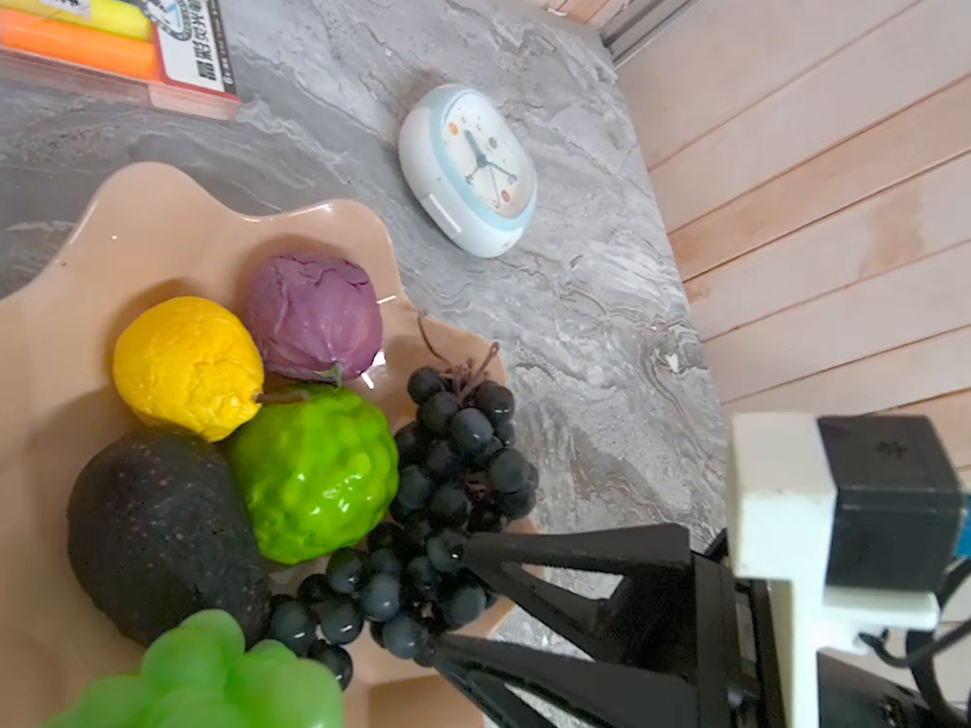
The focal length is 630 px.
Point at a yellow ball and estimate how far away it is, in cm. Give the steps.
Position in the image: (187, 367)
Edges: (146, 312), (234, 429)
Apparent size = √((234 − 146)² + (429 − 312)²) = 146 px
Physical size ≈ 5.3 cm
Depth = focal length × physical size / apparent size = 630 × 5.3 / 146 = 22.9 cm
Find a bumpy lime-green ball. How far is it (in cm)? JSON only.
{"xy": [311, 453], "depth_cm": 24.3}
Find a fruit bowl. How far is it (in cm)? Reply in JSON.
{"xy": [6, 406], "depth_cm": 20.7}
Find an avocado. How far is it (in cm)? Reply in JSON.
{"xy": [162, 547], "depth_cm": 20.9}
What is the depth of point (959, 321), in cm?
56.5
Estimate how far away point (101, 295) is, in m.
0.233
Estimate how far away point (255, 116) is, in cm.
34.7
